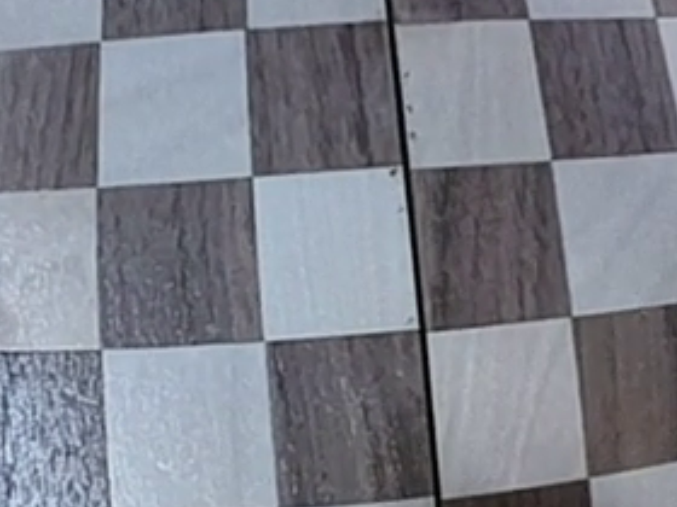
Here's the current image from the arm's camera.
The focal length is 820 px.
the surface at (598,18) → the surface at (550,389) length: 7.8 cm
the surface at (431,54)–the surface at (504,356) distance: 6.0 cm
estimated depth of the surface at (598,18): 16.2 cm
